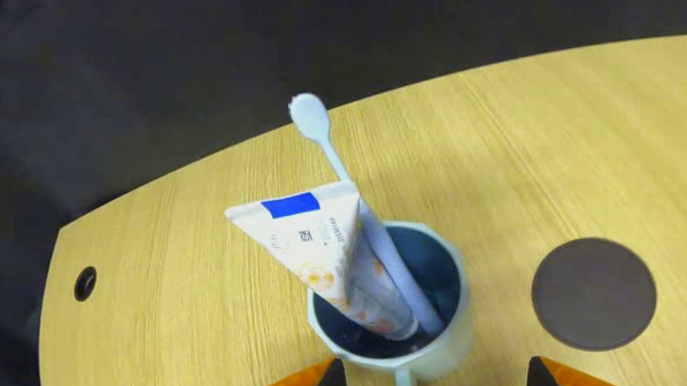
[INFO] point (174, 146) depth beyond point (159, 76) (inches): 4
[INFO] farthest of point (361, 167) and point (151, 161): point (151, 161)
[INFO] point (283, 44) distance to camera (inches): 14
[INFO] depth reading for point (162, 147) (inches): 17
